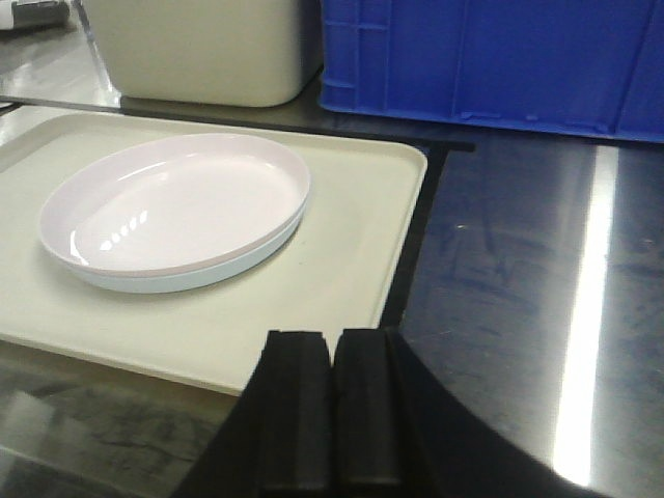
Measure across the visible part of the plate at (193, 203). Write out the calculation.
Actual span ≈ 18.1 cm
Opposite edges: (39, 225), (309, 187)
Apparent span = √((309 − 39)² + (225 − 187)²) = 273 px
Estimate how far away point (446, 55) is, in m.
0.45
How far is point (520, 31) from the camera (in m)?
0.42
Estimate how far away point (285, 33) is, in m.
0.50
